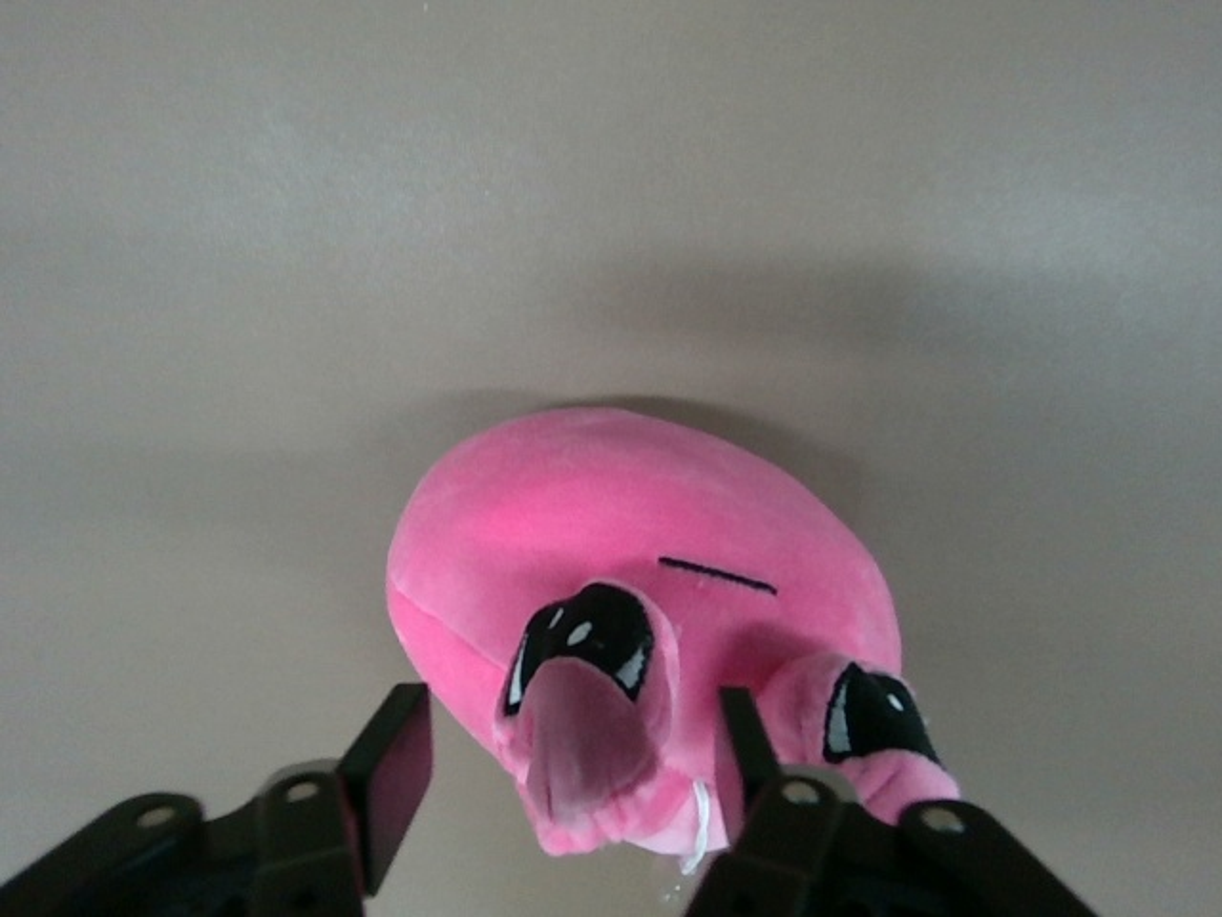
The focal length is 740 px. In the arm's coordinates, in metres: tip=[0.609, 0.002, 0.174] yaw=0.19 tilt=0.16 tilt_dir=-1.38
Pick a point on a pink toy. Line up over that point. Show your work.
Pink toy: pixel (600, 564)
Spot straight below the gripper: (570, 746)
Gap right in the image ≈ 0.006 m
Gap up in the image ≈ 0.026 m
Image right, in the arm's axes = (cos(yaw), sin(yaw)) = (cos(0.19), sin(0.19)) = (0.982, 0.189)
Image up, in the arm's axes = (-sin(yaw), cos(yaw)) = (-0.189, 0.982)
Move = gap right * image right + gap up * image up = 0.006 * (0.982, 0.189) + 0.026 * (-0.189, 0.982) = (0.001, 0.027) m
Goal = tip + move = (0.609, 0.002) + (0.001, 0.027) = (0.610, 0.029) m
Length of the move = sqrt(0.001^2 + 0.027^2) = 0.027 m
Lined up before moving (within 0.02 m)? 0.027 >= 0.02, so no
